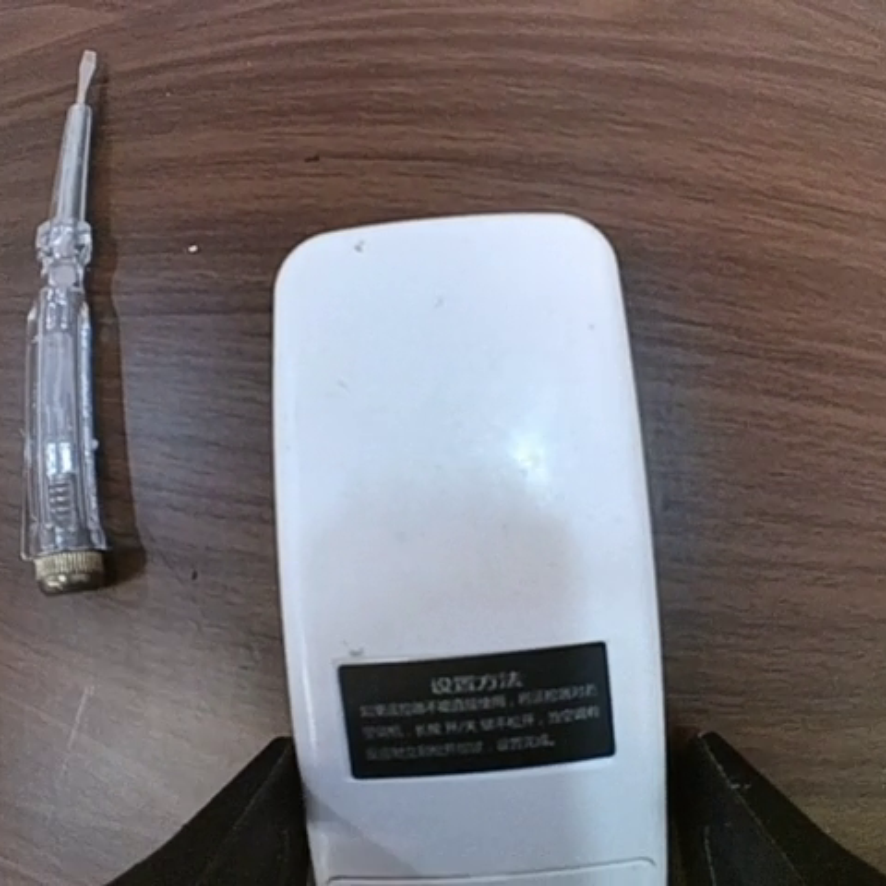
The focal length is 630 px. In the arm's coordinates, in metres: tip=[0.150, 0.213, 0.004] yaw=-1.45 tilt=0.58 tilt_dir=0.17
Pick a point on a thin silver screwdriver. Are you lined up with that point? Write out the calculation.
Thin silver screwdriver: pixel (63, 543)
Where the gripper would land: (495, 774)
Gap right in the image ~ -0.072 m
Gap up in the image ~ 0.037 m
Image right, in the arm's axes = (cos(yaw), sin(yaw)) = (cos(-1.45), sin(-1.45)) = (0.121, -0.993)
Image up, in the arm's axes = (-sin(yaw), cos(yaw)) = (0.993, 0.121)
Move = gap right * image right + gap up * image up = -0.072 * (0.121, -0.993) + 0.037 * (0.993, 0.121) = (0.028, 0.076) m
New position = tip + move = (0.150, 0.213) + (0.028, 0.076) = (0.178, 0.289) m
Distance to move = sqrt(0.028**2 + 0.076**2) = 0.081 m
Lined up (within 0.02 m)? 0.081 >= 0.02, so no
